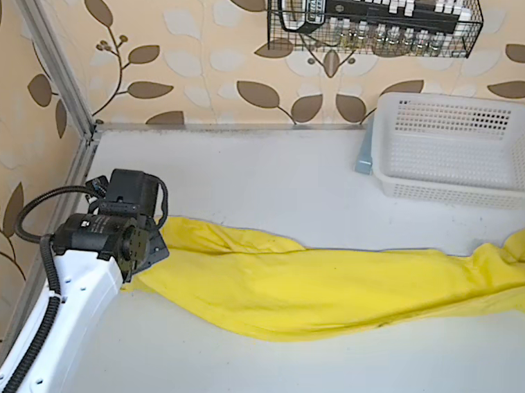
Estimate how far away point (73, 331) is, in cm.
46.6
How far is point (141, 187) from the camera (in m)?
0.64
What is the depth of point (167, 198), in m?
0.67
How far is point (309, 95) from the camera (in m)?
1.19
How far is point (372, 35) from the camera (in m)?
0.90
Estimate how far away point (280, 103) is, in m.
1.21
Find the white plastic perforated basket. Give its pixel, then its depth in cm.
(481, 154), 118.0 cm
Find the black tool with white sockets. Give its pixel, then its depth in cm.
(306, 5), 87.2 cm
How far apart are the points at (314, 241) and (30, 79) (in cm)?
66.9
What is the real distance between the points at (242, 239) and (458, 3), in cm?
57.5
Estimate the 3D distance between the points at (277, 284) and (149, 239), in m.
0.28
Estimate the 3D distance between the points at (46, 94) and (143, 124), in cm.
23.0
